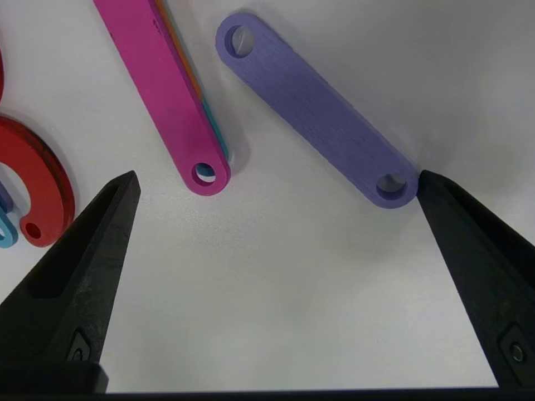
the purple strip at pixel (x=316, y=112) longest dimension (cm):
8.9
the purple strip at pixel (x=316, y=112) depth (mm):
123
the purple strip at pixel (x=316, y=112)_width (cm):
1.9
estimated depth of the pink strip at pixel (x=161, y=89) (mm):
129
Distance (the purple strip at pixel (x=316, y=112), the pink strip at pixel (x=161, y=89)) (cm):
5.6
